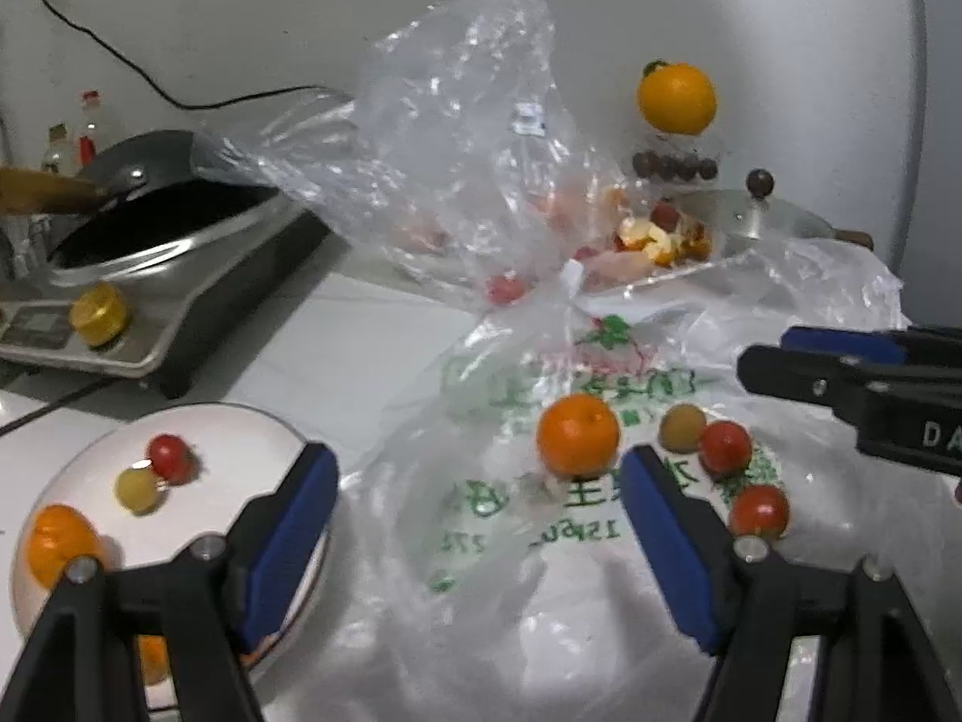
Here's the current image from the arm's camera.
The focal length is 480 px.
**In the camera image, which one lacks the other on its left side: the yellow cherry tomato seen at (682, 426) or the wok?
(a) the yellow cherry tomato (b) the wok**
(b)

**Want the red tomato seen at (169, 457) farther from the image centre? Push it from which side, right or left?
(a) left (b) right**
(b)

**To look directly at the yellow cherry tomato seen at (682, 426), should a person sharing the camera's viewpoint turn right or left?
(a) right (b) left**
(a)

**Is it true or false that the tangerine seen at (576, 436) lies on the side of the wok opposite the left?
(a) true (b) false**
(a)

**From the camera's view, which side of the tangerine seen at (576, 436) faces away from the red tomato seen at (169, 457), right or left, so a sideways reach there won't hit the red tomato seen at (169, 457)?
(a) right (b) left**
(a)

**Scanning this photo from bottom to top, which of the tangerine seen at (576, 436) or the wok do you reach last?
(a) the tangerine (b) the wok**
(b)

